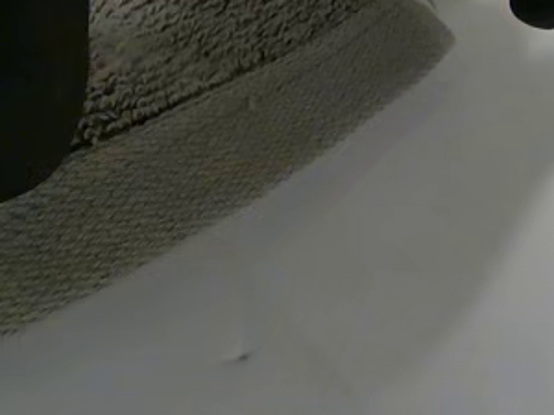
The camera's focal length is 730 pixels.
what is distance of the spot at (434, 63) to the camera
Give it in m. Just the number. 0.169
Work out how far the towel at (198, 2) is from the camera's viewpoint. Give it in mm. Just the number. 156
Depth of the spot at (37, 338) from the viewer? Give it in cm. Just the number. 11.2
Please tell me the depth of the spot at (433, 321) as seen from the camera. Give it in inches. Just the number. 5.2
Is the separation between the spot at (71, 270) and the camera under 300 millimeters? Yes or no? Yes.
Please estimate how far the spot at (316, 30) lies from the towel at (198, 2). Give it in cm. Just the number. 2.7
